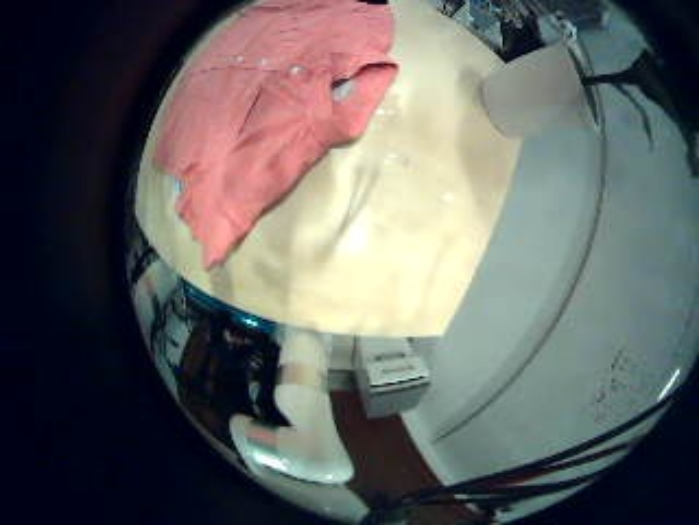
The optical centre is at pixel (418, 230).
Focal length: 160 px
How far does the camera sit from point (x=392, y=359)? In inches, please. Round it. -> Approximately 35 in.
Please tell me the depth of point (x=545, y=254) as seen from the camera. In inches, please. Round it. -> Looks like 23 in.
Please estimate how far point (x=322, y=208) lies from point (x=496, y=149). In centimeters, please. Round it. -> Somewhere around 38 cm.
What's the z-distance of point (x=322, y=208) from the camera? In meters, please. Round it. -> It's roughly 0.22 m from the lens.
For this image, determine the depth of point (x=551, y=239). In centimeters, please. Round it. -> 58 cm.
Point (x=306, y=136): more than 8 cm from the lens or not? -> yes
